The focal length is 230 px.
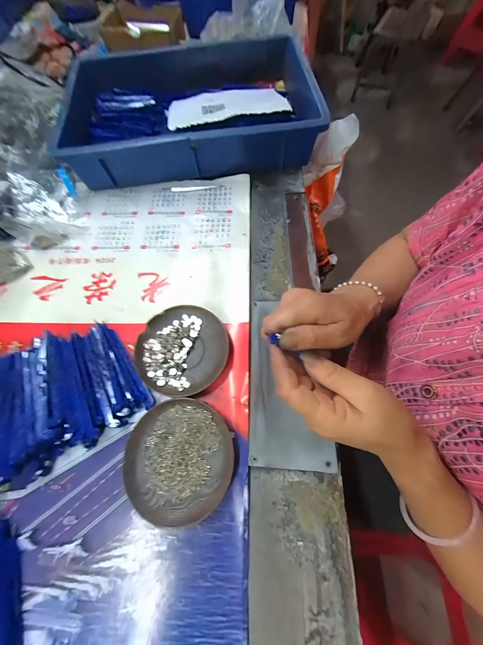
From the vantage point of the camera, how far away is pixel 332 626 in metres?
0.207

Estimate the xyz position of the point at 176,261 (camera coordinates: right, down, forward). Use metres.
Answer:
(-0.101, -0.094, 0.358)

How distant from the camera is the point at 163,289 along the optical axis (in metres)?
0.342

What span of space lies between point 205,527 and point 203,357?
0.571ft

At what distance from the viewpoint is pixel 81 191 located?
41.1cm

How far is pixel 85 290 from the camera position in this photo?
0.344m

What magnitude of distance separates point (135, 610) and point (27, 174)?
58.2cm

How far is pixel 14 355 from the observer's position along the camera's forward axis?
0.286m

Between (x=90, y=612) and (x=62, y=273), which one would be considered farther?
(x=62, y=273)

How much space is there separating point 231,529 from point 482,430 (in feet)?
0.796

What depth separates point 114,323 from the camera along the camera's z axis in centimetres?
32.5

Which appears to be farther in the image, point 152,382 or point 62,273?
point 62,273

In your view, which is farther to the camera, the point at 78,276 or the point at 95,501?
the point at 78,276

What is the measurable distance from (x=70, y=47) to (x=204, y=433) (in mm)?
950

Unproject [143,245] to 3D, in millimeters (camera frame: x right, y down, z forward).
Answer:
(-156, -122, 370)

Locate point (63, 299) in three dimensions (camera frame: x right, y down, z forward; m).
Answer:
(-0.261, -0.034, 0.341)

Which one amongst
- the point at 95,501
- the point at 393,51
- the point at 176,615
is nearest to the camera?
the point at 176,615

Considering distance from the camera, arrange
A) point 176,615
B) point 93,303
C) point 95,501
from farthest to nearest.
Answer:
point 93,303 → point 95,501 → point 176,615

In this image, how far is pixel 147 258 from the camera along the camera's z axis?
36.1cm

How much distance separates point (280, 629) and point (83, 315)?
0.405 m

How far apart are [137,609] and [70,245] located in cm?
46.0

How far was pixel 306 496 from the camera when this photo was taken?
244 millimetres

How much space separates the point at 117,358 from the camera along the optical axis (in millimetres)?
300
